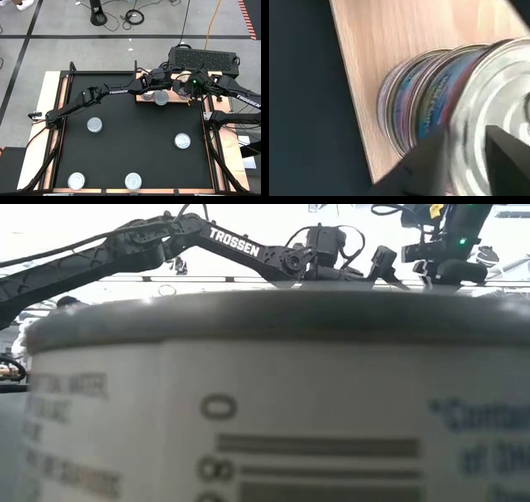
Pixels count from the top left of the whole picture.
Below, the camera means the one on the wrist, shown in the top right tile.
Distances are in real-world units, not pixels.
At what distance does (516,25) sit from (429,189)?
23.4 centimetres

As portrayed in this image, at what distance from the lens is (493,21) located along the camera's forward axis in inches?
9.82

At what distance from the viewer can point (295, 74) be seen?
249 mm

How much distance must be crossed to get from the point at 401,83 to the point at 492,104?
83 millimetres

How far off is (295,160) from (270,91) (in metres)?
0.06

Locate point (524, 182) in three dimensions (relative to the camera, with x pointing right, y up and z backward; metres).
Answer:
(0.029, -0.019, -0.066)

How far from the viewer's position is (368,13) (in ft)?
0.71

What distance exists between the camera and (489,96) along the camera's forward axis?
11.6cm

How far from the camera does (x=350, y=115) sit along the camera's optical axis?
26.5 centimetres

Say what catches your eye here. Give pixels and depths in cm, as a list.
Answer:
- shelf [406,19]: 22.6 cm

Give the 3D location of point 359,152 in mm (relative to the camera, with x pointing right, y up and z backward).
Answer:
(-34, -48, -270)

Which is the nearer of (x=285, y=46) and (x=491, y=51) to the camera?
(x=491, y=51)

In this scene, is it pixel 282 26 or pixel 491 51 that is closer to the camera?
pixel 491 51

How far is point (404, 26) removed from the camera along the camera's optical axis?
0.740 ft

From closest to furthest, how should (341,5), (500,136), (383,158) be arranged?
(500,136)
(341,5)
(383,158)

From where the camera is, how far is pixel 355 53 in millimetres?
218

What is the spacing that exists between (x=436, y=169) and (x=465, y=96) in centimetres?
4.3

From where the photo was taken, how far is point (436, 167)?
76mm
